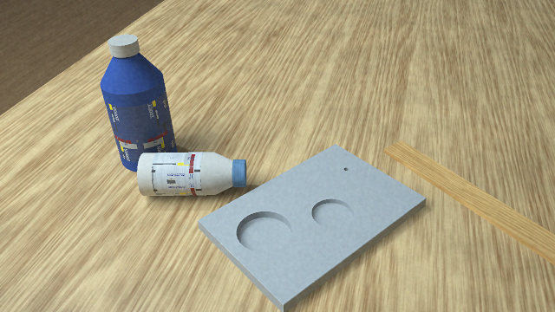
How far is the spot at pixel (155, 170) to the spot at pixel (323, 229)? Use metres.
approx. 0.182 metres
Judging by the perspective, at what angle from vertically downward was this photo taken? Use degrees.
approx. 53°
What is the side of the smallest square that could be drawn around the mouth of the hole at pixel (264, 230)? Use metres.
approx. 0.054 metres
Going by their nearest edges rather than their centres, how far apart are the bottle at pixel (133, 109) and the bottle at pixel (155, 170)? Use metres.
approx. 0.011 metres
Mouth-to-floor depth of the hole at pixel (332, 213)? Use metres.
approx. 0.006 metres
